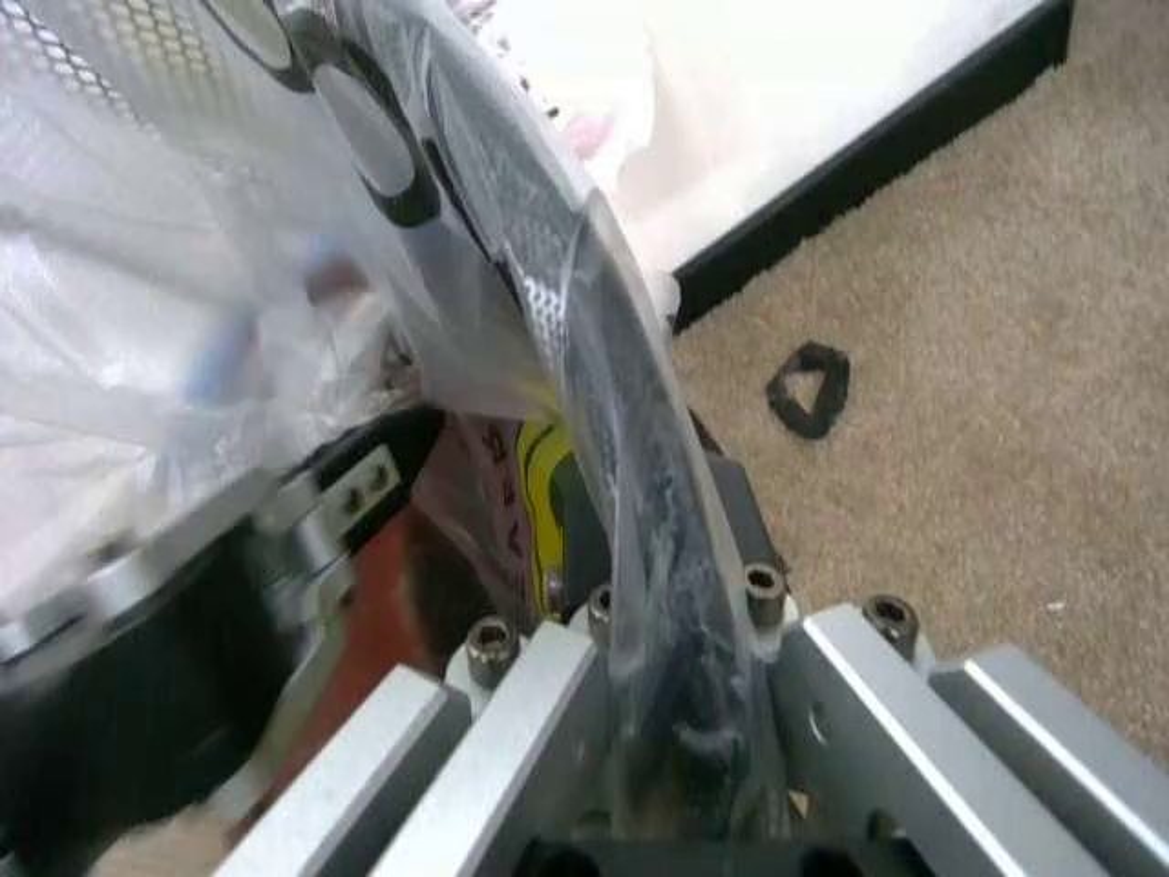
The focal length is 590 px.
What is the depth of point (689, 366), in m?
0.540
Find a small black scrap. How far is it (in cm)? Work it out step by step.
Position in the image: (813, 357)
Endpoints: (780, 368), (843, 408)
Apparent size = sqrt((843 - 780)^2 + (408 - 368)^2) = 75 px
True size ≈ 5.7 cm
Distance from the camera = focal length * true size / apparent size = 590 * 5.7 / 75 = 44.8 cm
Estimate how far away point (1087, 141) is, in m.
0.462
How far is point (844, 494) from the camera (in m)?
0.433
